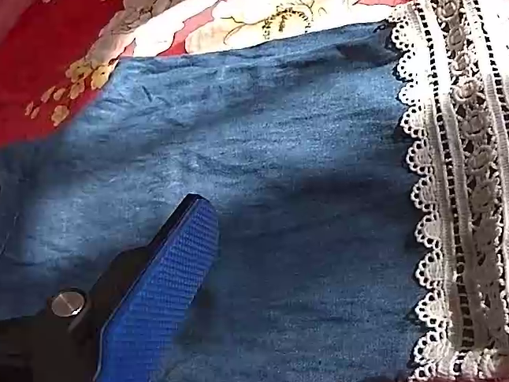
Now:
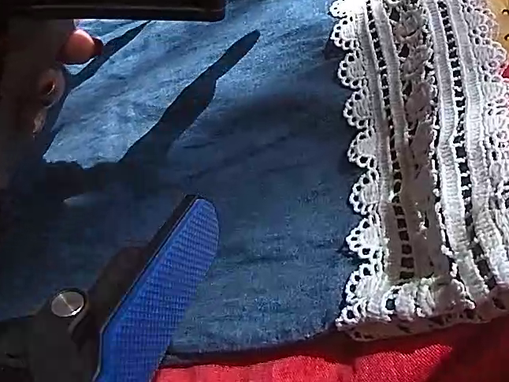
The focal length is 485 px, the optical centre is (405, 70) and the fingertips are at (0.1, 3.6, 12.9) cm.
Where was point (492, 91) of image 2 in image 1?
out of view
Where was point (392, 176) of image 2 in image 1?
[456, 258]
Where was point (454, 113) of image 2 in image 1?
out of view
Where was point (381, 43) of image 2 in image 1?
[448, 136]
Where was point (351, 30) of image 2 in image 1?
[419, 119]
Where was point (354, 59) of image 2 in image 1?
[422, 147]
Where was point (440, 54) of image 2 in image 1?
[504, 157]
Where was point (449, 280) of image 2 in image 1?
out of view
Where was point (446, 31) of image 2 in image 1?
[508, 135]
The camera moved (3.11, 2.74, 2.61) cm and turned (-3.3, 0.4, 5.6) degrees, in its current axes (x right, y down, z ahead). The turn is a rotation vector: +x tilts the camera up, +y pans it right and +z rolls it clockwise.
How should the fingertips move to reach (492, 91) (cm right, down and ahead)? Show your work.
Same point in image 1: out of view, so can't triangulate
Depth ≈ 16.0 cm
Right of the camera = (x - centre x) · depth / focal length = (492 - 405) · 16.0 / 485 = 2.9 cm
Down from the camera = (y - centre y) · depth / focal length = (91 - 70) · 16.0 / 485 = 0.7 cm
Offset = (right, down, depth) - fingertips = (2.9, 0.7, 16.0) - (0.1, 3.6, 12.9) = (2.8, -2.9, 3.1) cm
Is that point where the fingertips would close? no
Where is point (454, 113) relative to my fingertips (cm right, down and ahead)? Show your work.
Same point in image 1: out of view, so can't triangulate
Depth ≈ 15.7 cm
Right of the camera = (x - centre x) · depth / focal length = (454 - 405) · 15.7 / 485 = 1.6 cm
Down from the camera = (y - centre y) · depth / focal length = (113 - 70) · 15.7 / 485 = 1.4 cm
Offset = (right, down, depth) - fingertips = (1.6, 1.4, 15.7) - (0.1, 3.6, 12.9) = (1.5, -2.2, 2.8) cm
Is that point where the fingertips would close? no
